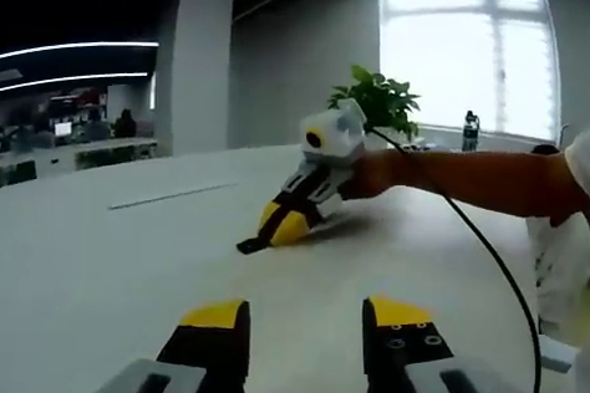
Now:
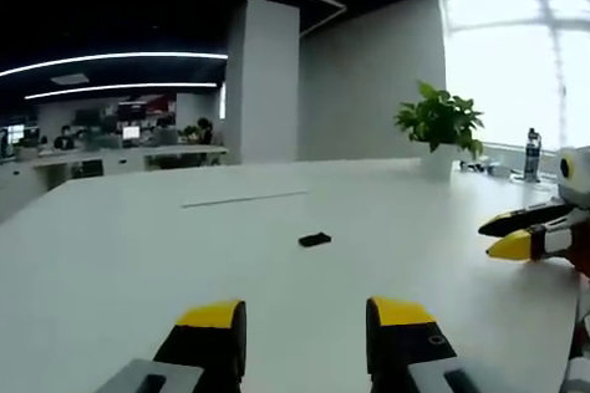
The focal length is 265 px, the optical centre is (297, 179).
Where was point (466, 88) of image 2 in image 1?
[399, 72]
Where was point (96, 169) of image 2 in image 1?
[29, 172]
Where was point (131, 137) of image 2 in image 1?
[63, 134]
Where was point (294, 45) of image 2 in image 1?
[226, 31]
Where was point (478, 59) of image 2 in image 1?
[414, 44]
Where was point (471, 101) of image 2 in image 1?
[407, 84]
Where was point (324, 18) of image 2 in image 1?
[258, 3]
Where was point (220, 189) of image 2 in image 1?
[152, 185]
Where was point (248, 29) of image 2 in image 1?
[180, 15]
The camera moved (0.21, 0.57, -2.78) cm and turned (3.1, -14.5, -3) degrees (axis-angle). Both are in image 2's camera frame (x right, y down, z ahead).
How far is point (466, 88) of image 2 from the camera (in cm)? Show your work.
In image 1: (399, 72)
Lens distortion: too large to triangulate
Depth ≈ 205.7 cm
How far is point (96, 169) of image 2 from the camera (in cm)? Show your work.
In image 1: (29, 172)
Lens distortion: too large to triangulate
Depth ≈ 189.5 cm
